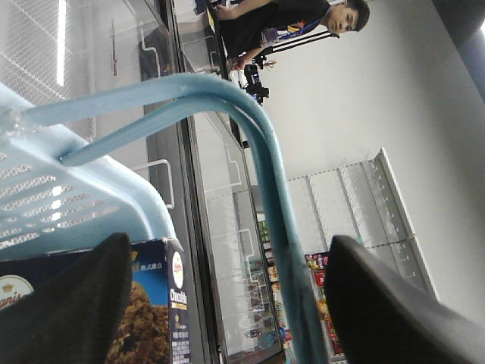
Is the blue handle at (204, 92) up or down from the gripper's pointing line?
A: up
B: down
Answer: A: up
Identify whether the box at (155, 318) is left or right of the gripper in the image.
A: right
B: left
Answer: B: left
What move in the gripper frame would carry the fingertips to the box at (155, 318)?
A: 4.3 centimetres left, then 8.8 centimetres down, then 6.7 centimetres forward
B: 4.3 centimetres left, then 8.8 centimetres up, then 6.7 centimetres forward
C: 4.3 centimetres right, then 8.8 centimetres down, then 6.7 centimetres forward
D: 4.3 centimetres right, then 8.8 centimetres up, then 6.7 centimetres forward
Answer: A: 4.3 centimetres left, then 8.8 centimetres down, then 6.7 centimetres forward
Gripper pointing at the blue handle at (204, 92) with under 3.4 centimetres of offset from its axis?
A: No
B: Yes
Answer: A: No
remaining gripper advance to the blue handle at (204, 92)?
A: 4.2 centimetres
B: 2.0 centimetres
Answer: A: 4.2 centimetres
